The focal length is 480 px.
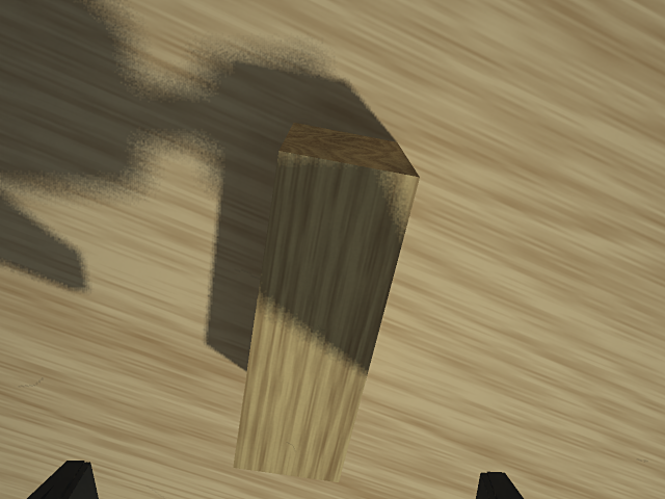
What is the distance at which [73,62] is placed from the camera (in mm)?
138

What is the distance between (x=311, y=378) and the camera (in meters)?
0.130

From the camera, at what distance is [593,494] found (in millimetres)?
205

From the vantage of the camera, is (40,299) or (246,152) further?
(40,299)

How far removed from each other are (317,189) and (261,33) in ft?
0.184

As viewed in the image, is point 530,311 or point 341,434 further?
point 530,311

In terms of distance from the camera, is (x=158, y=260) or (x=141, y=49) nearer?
(x=141, y=49)

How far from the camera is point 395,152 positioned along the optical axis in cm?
13.0

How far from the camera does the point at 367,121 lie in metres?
0.144

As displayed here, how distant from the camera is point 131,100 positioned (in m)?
0.142

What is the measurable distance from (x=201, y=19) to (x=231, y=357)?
0.113 meters

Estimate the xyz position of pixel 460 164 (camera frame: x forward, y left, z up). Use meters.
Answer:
(0.149, -0.040, 0.026)

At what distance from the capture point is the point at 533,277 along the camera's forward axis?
0.164 m

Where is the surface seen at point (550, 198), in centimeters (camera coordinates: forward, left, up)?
(15.3, -7.0, 1.6)

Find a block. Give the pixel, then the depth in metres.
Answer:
(321, 297), 0.120 metres

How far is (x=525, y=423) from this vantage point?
18.9cm

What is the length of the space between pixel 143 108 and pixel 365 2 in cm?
7.1

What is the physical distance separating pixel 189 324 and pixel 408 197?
101 mm
